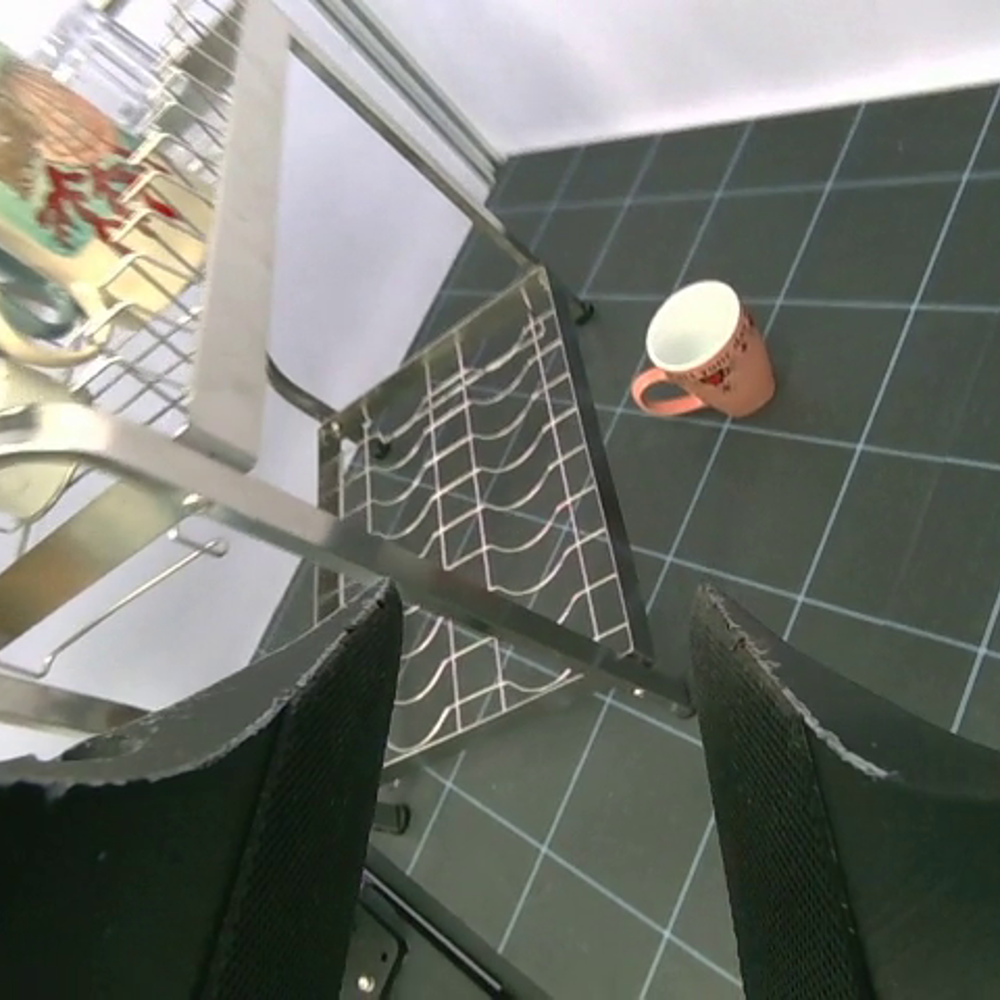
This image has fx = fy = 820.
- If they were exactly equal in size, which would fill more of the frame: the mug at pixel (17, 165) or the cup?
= the mug
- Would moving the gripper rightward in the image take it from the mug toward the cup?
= yes
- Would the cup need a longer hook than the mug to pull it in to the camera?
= yes
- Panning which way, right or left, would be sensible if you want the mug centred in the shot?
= left
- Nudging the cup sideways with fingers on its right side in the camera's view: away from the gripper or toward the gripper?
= toward the gripper
